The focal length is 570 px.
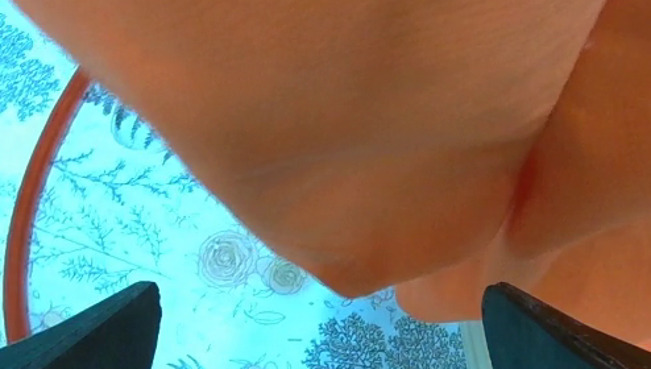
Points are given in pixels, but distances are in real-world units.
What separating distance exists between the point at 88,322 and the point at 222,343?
26.7 centimetres

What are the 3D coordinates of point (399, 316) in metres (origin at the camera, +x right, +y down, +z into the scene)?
(0.049, 0.087, 0.371)

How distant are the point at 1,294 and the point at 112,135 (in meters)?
0.130

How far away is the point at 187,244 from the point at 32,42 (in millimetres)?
201

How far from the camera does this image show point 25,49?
1.416 ft

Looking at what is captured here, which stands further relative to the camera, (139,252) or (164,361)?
(139,252)

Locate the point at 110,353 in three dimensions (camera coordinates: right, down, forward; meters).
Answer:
(-0.044, 0.034, 0.113)

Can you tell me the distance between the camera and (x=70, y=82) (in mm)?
422

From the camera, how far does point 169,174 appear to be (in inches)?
15.78

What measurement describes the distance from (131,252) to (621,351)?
1.116 feet

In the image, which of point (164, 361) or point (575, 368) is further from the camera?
point (164, 361)

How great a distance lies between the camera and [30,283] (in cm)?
37.3

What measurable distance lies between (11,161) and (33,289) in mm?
95

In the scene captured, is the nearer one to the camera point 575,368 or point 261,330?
point 575,368

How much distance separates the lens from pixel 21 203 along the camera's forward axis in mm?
391

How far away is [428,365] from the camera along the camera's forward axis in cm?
36.1

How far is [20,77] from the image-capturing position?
423 mm

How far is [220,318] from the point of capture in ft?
1.208

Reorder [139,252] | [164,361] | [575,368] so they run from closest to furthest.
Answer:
1. [575,368]
2. [164,361]
3. [139,252]

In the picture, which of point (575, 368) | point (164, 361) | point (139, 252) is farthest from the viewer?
point (139, 252)

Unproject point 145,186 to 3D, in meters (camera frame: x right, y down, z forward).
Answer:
(-0.125, 0.002, 0.397)

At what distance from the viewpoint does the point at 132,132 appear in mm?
411
